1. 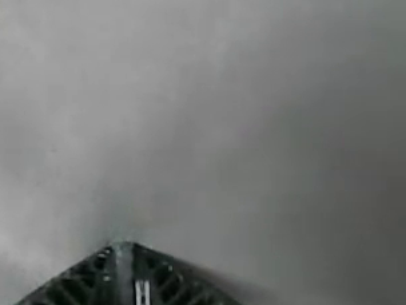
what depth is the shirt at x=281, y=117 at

135 millimetres

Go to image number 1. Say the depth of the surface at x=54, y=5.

125 millimetres

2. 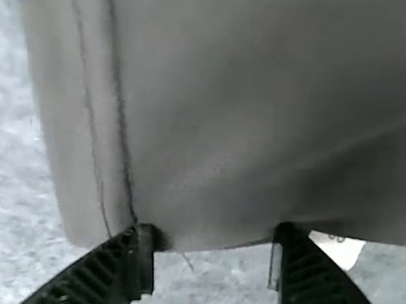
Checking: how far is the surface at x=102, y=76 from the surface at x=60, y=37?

12 millimetres

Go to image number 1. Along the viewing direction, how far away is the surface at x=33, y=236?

139 millimetres

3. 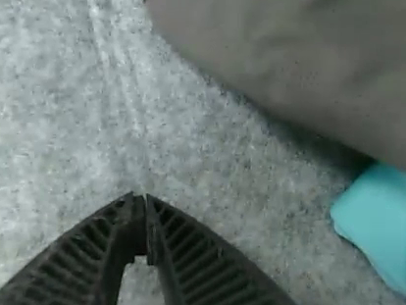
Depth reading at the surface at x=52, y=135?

138 millimetres

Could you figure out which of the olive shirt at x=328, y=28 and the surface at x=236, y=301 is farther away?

the olive shirt at x=328, y=28

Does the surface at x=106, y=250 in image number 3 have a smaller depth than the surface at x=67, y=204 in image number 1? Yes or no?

yes

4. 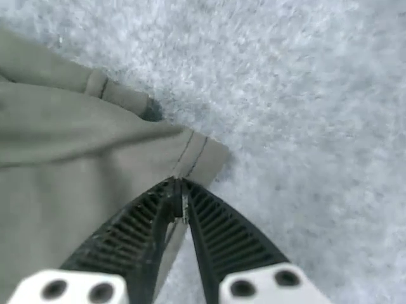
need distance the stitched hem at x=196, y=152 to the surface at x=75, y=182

65 millimetres

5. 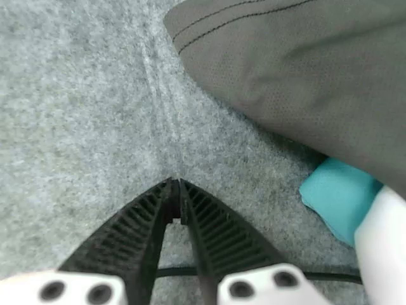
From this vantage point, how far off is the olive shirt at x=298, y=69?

149 millimetres

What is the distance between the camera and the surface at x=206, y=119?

162 millimetres

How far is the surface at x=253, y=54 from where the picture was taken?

148 millimetres

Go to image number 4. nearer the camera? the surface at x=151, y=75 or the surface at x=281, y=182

the surface at x=151, y=75

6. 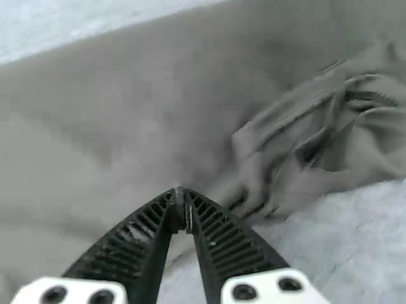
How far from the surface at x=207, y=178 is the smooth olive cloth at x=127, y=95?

76 millimetres

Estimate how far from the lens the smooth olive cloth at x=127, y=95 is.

188 millimetres

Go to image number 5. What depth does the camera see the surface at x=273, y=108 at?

148 millimetres

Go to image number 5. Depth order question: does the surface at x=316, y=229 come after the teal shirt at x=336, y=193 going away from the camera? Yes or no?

yes

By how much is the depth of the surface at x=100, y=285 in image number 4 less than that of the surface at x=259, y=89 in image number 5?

75 millimetres

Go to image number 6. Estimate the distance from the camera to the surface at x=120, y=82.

188 millimetres

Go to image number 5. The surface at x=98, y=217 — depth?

149 millimetres

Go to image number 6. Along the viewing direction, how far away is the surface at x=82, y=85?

186 millimetres

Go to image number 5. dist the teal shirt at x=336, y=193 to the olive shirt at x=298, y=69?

66 millimetres

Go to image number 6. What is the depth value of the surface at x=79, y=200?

186 millimetres

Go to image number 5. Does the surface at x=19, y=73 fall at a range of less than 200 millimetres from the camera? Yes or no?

yes

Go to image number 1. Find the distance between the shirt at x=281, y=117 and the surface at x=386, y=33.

27 millimetres

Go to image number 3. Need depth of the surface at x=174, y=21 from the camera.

146 millimetres

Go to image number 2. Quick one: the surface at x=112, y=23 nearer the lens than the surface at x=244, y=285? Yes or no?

yes

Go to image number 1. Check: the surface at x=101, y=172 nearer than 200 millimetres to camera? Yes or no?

yes

